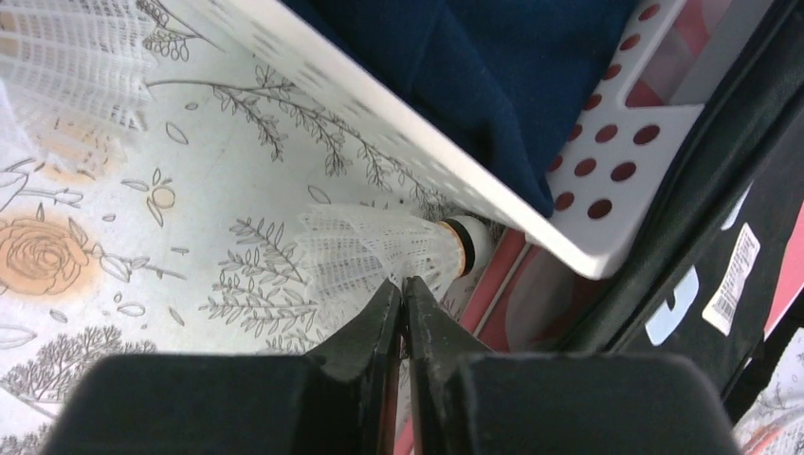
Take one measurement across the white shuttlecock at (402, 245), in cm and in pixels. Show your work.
Actual size ~ 8.0 cm
Endpoints: (308, 272), (481, 223)
Size in pixels = sqrt((481 - 308)**2 + (272 - 223)**2) = 180 px
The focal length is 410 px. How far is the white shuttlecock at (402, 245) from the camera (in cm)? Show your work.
Distance from the camera = focal length * actual size / size in pixels = 410 * 8.0 / 180 = 18.2 cm
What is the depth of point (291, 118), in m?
0.158
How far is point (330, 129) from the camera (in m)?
0.164
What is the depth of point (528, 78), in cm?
13.1
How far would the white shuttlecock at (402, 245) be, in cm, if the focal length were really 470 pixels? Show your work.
Distance from the camera = focal length * actual size / size in pixels = 470 * 8.0 / 180 = 20.9 cm
